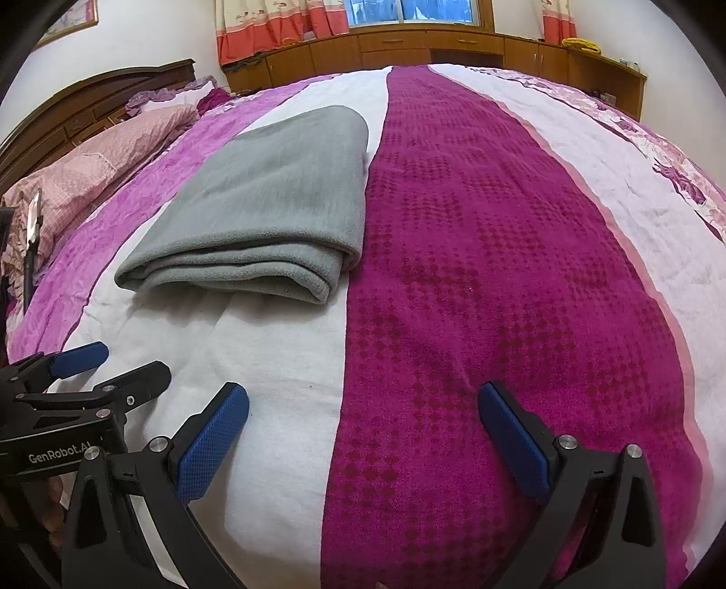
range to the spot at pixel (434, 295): 12 centimeters
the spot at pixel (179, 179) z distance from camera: 35 centimeters
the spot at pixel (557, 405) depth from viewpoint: 9 centimeters
